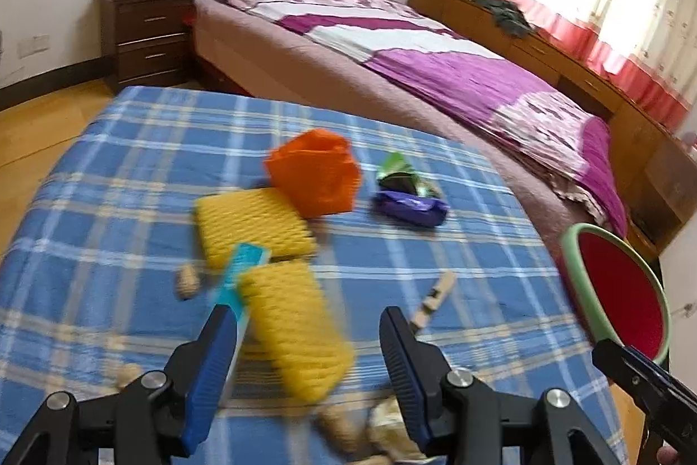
Question: Does the orange plastic bag at pixel x=314, y=168 have a width larger than 4 inches? Return a boolean.
Answer: False

Question: Which of the blue plaid cloth at pixel x=81, y=300 or the orange plastic bag at pixel x=314, y=168 is the shorter distance from the camera?
Answer: The blue plaid cloth

Question: Measure the straight-line distance from the orange plastic bag at pixel x=314, y=168 to the blue plaid cloth at pixel x=81, y=300. [inches] Roughly is fine.
Answer: 8 inches

